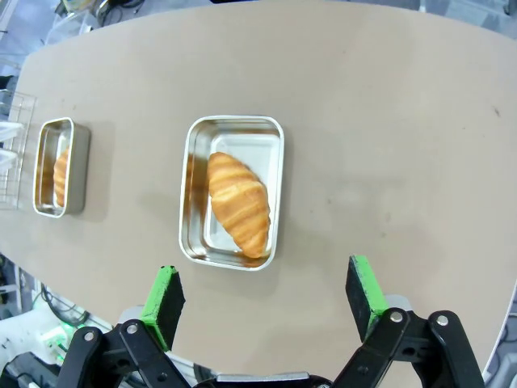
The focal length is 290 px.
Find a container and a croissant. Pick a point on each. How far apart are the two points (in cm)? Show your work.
Container: at (252, 139), depth ~ 39.1 cm
Croissant: at (237, 193), depth ~ 34.8 cm
Difference across the image ~ 7.6 cm
Depth difference = 39.1 - 34.8 = 4.3 cm
Total distance = sqrt(difference across the image**2 + depth difference**2) = sqrt(7.6**2 + 4.3**2) = 8.7 cm
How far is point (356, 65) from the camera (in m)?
0.353
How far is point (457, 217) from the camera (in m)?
0.315
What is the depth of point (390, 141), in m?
0.342
